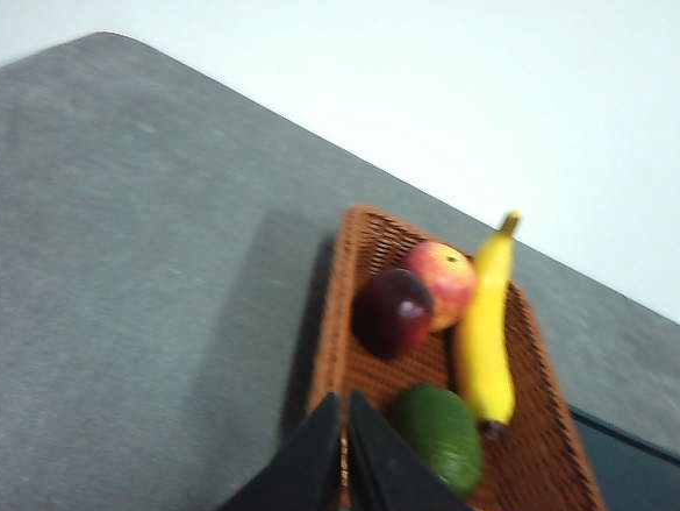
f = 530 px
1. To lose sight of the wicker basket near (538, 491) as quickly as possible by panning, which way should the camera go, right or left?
left
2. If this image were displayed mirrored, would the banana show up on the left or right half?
left
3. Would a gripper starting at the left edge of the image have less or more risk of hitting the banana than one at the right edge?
less
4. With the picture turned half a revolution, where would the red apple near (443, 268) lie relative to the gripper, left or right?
left
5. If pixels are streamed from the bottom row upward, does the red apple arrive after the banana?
yes
